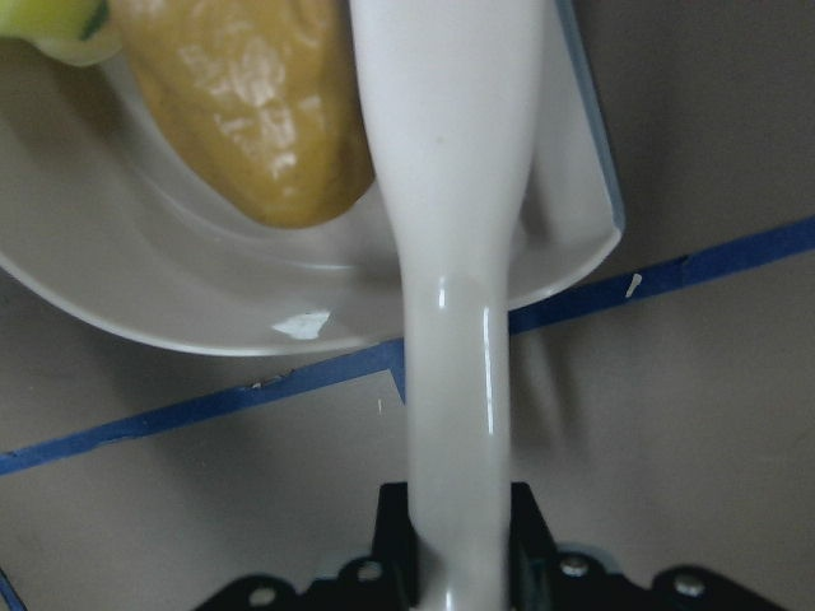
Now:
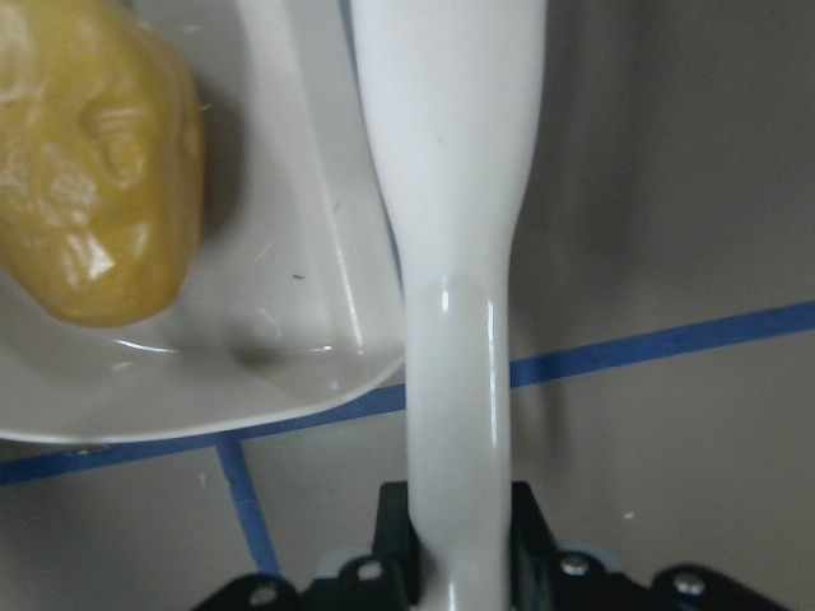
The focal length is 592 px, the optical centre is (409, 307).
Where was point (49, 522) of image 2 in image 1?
[227, 459]
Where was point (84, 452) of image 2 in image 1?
[258, 385]
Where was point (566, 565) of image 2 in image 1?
on the gripper
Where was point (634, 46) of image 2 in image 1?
out of view
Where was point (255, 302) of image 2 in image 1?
hidden
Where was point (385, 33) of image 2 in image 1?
moved
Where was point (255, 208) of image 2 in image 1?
hidden
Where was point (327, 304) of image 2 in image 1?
hidden
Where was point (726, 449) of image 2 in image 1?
out of view
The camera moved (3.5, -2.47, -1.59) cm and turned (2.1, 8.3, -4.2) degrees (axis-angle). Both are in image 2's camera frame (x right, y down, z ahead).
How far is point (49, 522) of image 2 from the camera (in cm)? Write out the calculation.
Same point in image 1: (227, 459)
Lens distortion: small
With the camera's turn undone = (227, 459) rotated by (-2.1, -8.3, 4.2) degrees = (113, 474)
Disparity in x = 113 − 49 = 64 px
Pixels from centre = 113 − 409 = -296 px
Depth = (focal length × move right − pixels from centre × move ahead) / disparity = (592 × 3.5 − (-296) × (-1.59)) / 64 = (2072 − 470.64) / 64 = 1601.36 / 64 = 25.0 cm
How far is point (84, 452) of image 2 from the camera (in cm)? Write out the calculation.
Same point in image 1: (258, 385)
Lens distortion: small
With the camera's turn undone = (258, 385) rotated by (-2.1, -8.3, 4.2) degrees = (155, 397)
Disparity in x = 155 − 84 = 71 px
Pixels from centre = 155 − 409 = -254 px
Depth = (focal length × move right − pixels from centre × move ahead) / disparity = (592 × 3.5 − (-254) × (-1.59)) / 71 = (2072 − 403.86) / 71 = 1668.14 / 71 = 23.5 cm
